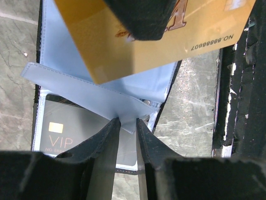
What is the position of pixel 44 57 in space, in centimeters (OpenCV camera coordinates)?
(-6.2, -3.0, 12.6)

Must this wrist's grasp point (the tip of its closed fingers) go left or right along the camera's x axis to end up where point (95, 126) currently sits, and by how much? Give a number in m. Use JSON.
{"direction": "left", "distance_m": 0.026}

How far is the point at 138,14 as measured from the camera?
0.209 ft

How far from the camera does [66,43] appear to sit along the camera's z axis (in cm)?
12.2

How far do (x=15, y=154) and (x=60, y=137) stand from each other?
0.416 ft

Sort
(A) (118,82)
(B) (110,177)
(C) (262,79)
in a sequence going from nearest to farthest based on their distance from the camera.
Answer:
(B) (110,177), (A) (118,82), (C) (262,79)

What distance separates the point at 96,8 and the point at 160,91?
0.08 meters

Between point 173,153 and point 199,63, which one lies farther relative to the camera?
point 199,63

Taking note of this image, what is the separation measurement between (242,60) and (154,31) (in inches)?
4.26

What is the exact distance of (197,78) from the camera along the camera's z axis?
0.15 m

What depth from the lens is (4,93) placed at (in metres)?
0.14

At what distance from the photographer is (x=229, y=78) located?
5.92 inches

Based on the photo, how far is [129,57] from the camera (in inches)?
3.53

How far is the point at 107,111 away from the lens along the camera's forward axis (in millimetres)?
143

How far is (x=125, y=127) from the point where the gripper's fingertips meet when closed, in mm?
9

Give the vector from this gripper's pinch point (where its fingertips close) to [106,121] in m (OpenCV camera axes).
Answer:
(-0.017, -0.001, 0.000)

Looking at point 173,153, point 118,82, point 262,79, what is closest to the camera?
point 173,153

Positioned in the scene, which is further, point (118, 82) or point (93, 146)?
point (118, 82)

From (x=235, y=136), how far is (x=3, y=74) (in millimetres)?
212

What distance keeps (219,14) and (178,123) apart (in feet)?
0.34

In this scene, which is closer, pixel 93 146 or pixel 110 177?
pixel 93 146

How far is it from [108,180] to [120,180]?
0.309 ft

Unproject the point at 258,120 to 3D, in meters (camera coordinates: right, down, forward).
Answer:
(0.120, 0.020, 0.169)

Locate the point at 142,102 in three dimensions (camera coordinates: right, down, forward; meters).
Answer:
(0.007, 0.002, 0.142)

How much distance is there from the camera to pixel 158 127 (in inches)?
6.51

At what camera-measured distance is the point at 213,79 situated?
0.15 meters

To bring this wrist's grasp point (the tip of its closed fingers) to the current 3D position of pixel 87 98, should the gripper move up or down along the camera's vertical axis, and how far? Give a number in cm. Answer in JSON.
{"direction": "up", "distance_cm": 1.9}
